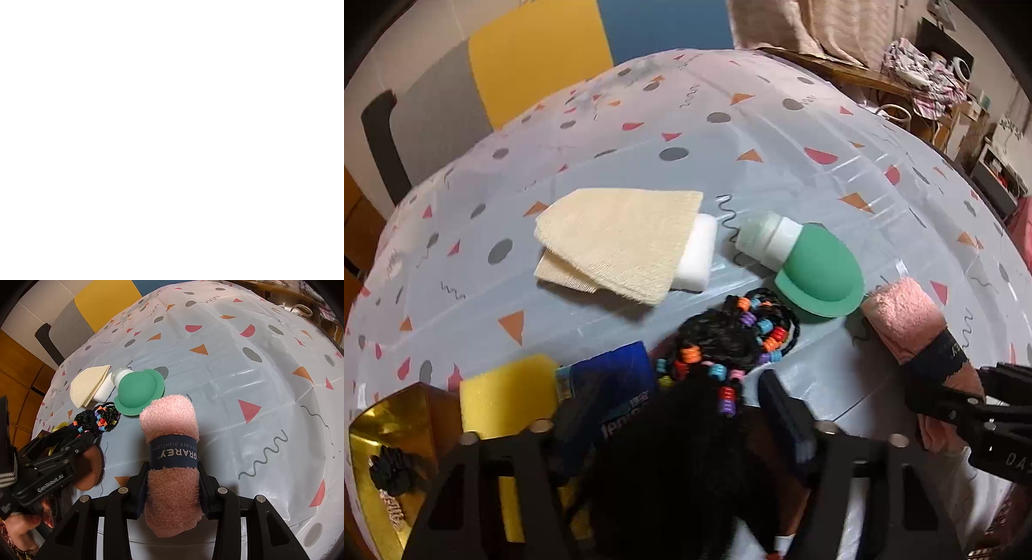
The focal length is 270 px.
Prompt: How far is the folded cream cloth @ [619, 246] from where the picture was taken?
Response: 14.8 centimeters

Prompt: Estimate the camera's range to the green silicone dome-shaped bottle @ [817, 268].
Response: 14.4 centimeters

Prompt: Estimate depth: the white sponge block @ [696, 254].
Response: 16.4 centimeters

Prompt: Find the real distance, not the image one, between the folded cream cloth @ [619, 246] and the yellow sponge @ [509, 391].
Response: 10.3 centimeters

Prompt: Tell me which of the yellow sponge @ [509, 391] and the patterned plastic tablecloth @ [776, 141] is more distant from the lens.
Response: the patterned plastic tablecloth

Prompt: I'd like the distance from the camera to pixel [523, 243].
Response: 20.8 centimeters

Prompt: Measure how much further back pixel [864, 151] is relative to pixel [587, 207].
Response: 8.2 centimeters

Prompt: Straight-line distance, the patterned plastic tablecloth @ [776, 141] to the green silicone dome-shaped bottle @ [817, 268]?
Response: 18.8 centimeters

